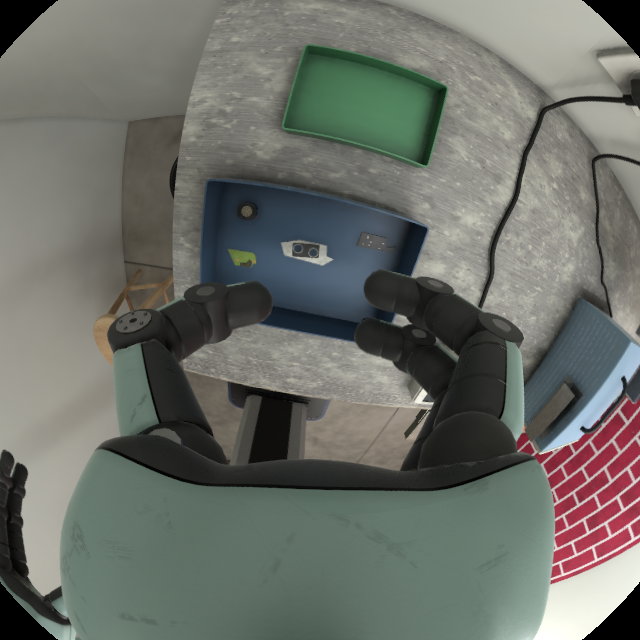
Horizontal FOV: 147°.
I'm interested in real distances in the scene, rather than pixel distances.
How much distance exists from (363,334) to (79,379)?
1316 mm

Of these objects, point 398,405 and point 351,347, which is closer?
point 351,347

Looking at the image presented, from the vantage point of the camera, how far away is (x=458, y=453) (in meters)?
0.040

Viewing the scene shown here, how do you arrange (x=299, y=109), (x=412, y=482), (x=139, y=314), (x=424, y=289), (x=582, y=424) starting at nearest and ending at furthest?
(x=412, y=482), (x=139, y=314), (x=424, y=289), (x=299, y=109), (x=582, y=424)

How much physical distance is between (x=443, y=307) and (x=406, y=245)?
5.82 inches

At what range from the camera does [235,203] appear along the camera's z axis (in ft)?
0.696

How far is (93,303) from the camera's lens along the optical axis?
0.818 metres

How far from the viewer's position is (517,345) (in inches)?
2.95

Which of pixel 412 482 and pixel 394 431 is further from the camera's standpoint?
pixel 394 431

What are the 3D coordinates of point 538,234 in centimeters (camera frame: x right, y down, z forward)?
(27.4, -10.7, 21.4)

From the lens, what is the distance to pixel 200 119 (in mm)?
164

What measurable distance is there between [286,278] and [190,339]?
0.165m

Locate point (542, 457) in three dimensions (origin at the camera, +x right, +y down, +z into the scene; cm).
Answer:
(133.2, 82.3, 90.1)

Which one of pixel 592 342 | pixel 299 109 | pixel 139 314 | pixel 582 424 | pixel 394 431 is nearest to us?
pixel 139 314

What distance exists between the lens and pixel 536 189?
0.185m

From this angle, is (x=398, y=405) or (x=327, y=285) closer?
(x=327, y=285)

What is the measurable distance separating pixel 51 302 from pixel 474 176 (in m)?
1.235

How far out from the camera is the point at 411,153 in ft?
0.605

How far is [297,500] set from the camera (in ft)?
0.080

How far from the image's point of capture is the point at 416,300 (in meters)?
0.114

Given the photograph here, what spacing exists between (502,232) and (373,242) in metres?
0.158

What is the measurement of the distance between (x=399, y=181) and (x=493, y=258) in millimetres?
139

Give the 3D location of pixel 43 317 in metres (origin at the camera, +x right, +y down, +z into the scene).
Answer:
(-1.029, -0.009, 0.512)
